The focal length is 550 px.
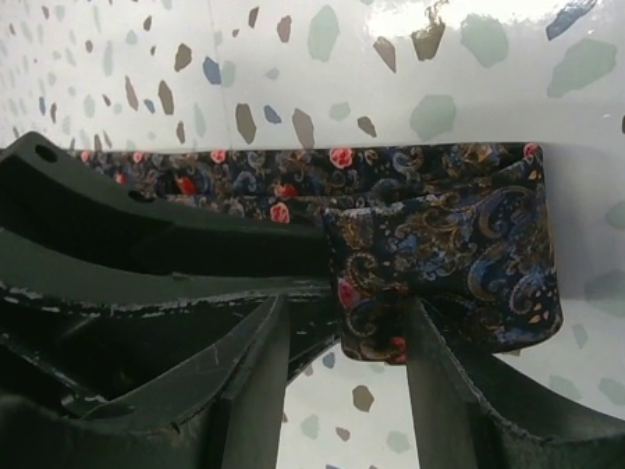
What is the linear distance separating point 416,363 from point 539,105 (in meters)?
0.09

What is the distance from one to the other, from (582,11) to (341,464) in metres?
0.23

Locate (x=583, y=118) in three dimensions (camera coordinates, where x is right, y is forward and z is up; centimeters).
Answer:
(7.6, 14.8, 3.2)

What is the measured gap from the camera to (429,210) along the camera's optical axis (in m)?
0.14

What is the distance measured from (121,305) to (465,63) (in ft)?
0.41

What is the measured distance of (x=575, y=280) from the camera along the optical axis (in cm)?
16.2

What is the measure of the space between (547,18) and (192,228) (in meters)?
0.13

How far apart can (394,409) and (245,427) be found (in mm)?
164

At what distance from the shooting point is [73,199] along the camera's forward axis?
179mm

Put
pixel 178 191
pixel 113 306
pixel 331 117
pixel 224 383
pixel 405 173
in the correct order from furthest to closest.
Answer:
pixel 178 191, pixel 331 117, pixel 405 173, pixel 113 306, pixel 224 383

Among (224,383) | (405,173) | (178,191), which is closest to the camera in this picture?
(224,383)

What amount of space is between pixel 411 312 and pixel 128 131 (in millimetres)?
274

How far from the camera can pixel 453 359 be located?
0.10 meters

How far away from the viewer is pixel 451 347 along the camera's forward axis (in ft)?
0.33

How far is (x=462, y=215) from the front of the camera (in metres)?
0.14

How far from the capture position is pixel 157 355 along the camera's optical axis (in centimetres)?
16.9

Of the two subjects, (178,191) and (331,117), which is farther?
(178,191)

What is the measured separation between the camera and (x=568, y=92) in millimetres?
149

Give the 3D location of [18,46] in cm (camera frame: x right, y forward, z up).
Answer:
(-23.4, 45.2, 15.0)

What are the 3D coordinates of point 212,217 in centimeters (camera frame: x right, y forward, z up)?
(-3.5, 19.5, 0.6)

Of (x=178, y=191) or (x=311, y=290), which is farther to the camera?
(x=178, y=191)

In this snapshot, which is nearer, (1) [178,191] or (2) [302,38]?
(2) [302,38]

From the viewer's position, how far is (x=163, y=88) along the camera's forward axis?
1.007 ft
